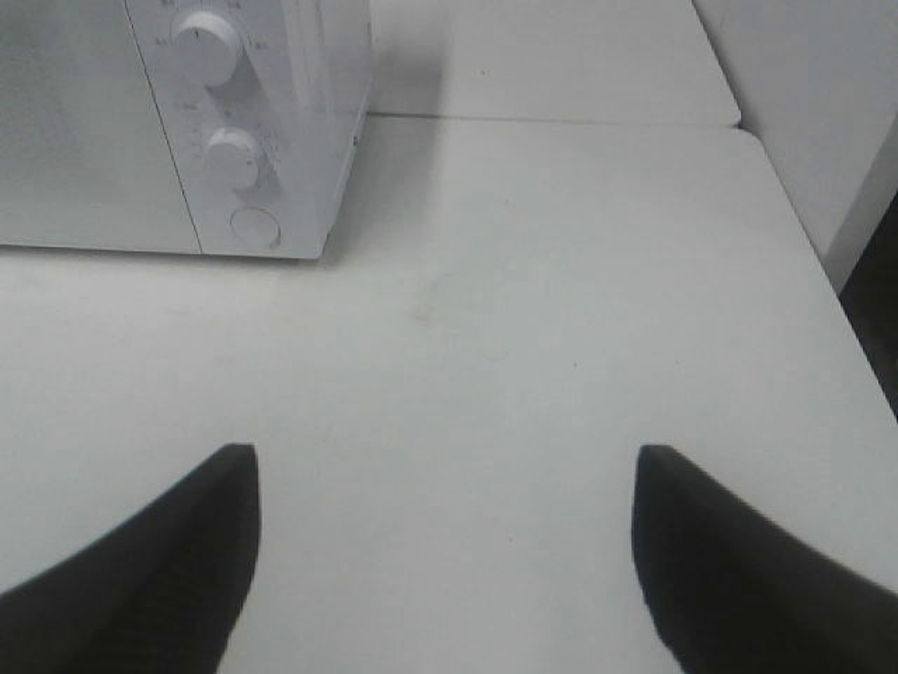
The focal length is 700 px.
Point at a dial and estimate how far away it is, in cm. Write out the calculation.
Location: (235, 160)
Opposite edges: (204, 158), (267, 158)
Size in pixels = 267 - 204 = 63 px
Real size ~ 4.0 cm
Depth = focal length * real size / size in pixels = 700 * 4.0 / 63 = 44.4 cm
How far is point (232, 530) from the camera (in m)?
0.102
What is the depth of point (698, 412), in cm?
46.4
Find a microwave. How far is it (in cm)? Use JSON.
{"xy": [170, 125], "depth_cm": 46.9}
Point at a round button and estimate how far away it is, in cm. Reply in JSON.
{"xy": [206, 41], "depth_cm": 40.8}
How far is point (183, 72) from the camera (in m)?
0.440
